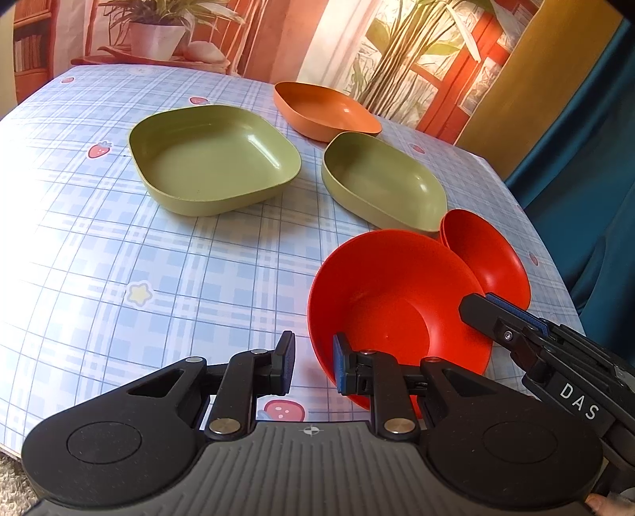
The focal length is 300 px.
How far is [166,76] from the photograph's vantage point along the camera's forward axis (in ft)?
1.167

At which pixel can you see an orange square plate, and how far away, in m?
(325, 109), 0.411 m

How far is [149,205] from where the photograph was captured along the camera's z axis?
8.13 inches

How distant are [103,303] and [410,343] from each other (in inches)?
7.74

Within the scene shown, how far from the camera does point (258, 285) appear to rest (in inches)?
7.85

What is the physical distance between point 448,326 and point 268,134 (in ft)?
0.764

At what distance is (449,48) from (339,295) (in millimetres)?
576

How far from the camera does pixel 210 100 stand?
33.3 centimetres

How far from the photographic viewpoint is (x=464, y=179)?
18.00 inches

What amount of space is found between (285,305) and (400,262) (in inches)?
3.14

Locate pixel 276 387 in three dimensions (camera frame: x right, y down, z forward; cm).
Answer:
(-1.2, 4.1, 9.3)

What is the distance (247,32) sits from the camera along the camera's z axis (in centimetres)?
43.6

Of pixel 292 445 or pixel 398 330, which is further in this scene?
pixel 398 330

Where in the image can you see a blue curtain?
(596,158)

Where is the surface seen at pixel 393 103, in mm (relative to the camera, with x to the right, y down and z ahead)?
(167, -341, 551)

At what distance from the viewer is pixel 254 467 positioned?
0.046m

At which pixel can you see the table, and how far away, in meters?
[100, 237], 0.175 meters

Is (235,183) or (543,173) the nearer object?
(235,183)

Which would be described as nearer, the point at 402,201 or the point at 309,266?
the point at 309,266

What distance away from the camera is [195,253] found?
0.197 meters
